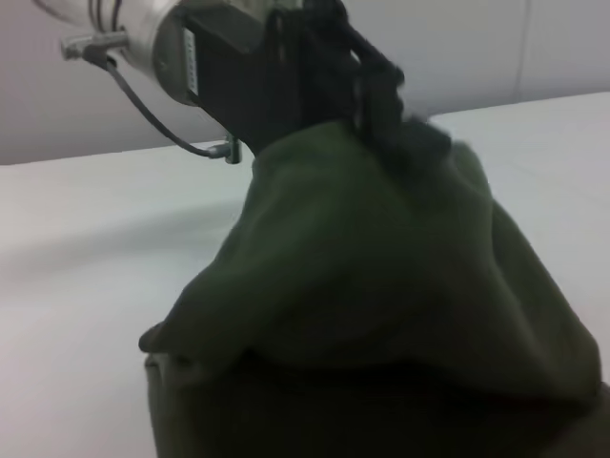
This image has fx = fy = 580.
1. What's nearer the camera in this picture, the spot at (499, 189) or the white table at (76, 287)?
the white table at (76, 287)
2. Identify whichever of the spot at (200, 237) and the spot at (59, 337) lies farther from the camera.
the spot at (200, 237)
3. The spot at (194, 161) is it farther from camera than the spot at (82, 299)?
yes
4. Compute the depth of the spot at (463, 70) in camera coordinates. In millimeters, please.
887 millimetres
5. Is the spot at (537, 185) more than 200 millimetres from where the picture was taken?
yes
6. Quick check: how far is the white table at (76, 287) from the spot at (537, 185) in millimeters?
450 millimetres
